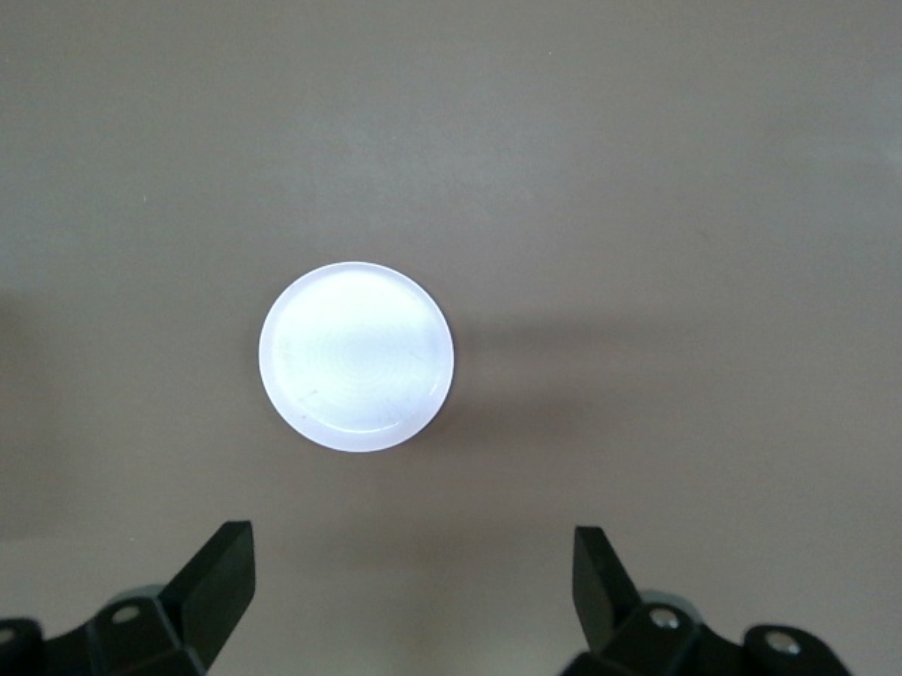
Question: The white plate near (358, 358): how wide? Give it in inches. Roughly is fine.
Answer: 7

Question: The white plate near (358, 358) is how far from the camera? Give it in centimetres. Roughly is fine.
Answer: 53

